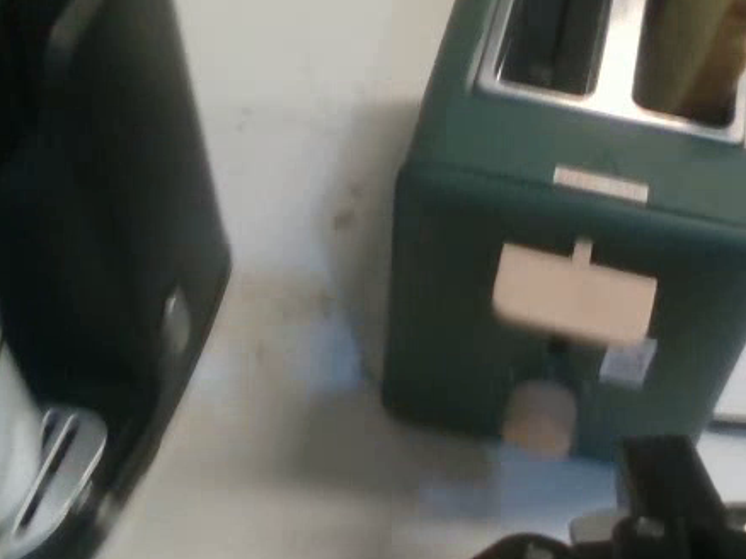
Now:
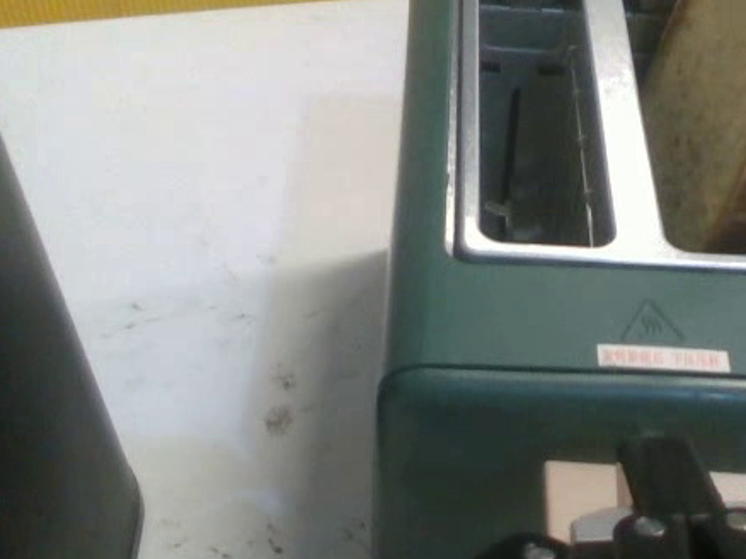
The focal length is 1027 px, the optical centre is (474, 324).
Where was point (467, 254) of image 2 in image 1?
[479, 89]
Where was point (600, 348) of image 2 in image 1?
[557, 169]
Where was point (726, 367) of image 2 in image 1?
[644, 198]
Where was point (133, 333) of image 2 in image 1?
[241, 132]
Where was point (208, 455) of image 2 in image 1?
[285, 236]
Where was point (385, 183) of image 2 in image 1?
hidden
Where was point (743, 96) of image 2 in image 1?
out of view
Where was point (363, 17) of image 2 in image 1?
out of view
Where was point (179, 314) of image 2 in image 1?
[279, 123]
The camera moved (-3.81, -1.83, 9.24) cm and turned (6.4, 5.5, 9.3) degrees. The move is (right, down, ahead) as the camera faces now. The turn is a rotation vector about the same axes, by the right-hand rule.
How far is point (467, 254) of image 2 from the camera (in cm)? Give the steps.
Match in image 1: (479, 89)
Lens distortion: small
With the camera's turn undone = (479, 89) rotated by (-6.4, -5.5, -9.3) degrees = (353, 216)
Disparity in x = 353 − 467 = -114 px
Pixels from centre = 353 − 474 = -121 px
Depth = (focal length × move right − pixels from centre × move ahead) ÷ disparity = (1027 × (-3.81) − (-121) × 9.24) ÷ (-114) = (-3912.87 − (-1118.04)) ÷ (-114) = -2794.83 ÷ (-114) = 24.5 cm
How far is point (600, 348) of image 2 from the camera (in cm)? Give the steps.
Match in image 1: (557, 169)
Lens distortion: small
With the camera's turn undone = (557, 169) rotated by (-6.4, -5.5, -9.3) degrees = (442, 281)
Disparity in x = 442 − 600 = -158 px
Pixels from centre = 442 − 474 = -32 px
Depth = (focal length × move right − pixels from centre × move ahead) ÷ disparity = (1027 × (-3.81) − (-32) × 9.24) ÷ (-158) = (-3912.87 − (-295.68)) ÷ (-158) = -3617.19 ÷ (-158) = 22.9 cm
